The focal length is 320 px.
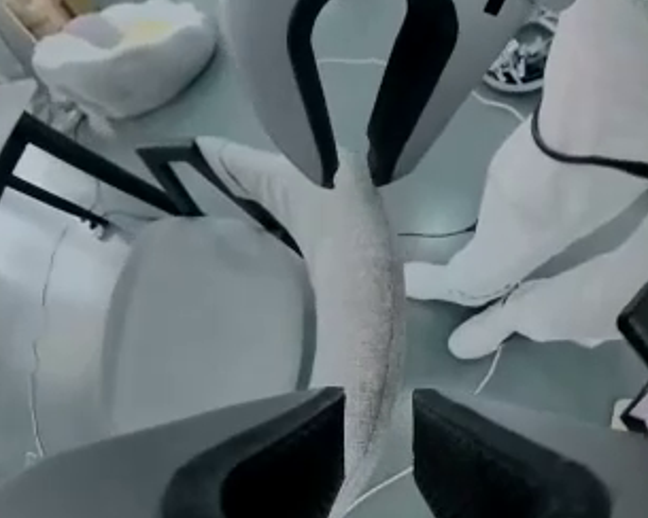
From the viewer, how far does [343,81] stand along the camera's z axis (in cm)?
126.6

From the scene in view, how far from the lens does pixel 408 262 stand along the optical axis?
37.45 inches

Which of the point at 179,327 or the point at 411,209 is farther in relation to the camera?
the point at 411,209

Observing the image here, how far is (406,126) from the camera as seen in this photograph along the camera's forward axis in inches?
4.54

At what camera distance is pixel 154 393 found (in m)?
0.51

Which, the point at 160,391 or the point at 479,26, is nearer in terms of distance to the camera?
the point at 479,26

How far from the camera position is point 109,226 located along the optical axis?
129.7cm

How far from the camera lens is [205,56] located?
1.42 meters

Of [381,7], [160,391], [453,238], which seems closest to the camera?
[160,391]

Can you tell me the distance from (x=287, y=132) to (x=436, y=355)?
2.853 feet

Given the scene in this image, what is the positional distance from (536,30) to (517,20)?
59.39 inches

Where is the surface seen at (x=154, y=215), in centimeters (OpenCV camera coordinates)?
(-70.5, -17.0, 127.3)

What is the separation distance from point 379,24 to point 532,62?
0.81 metres

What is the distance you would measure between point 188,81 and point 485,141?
140.6 centimetres

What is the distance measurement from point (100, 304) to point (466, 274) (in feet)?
4.33

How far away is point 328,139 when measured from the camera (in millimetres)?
115

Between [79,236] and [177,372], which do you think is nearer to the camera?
[177,372]

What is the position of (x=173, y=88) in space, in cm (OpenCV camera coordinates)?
(-75.2, -80.5, 139.0)

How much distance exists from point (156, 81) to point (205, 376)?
1.39 metres

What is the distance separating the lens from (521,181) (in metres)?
0.38

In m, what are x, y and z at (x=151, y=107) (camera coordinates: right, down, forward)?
(-0.874, -0.730, 1.433)

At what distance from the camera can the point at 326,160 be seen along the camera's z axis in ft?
0.40

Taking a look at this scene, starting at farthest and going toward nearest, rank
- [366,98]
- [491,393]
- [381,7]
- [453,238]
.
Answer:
[381,7] > [366,98] > [453,238] > [491,393]
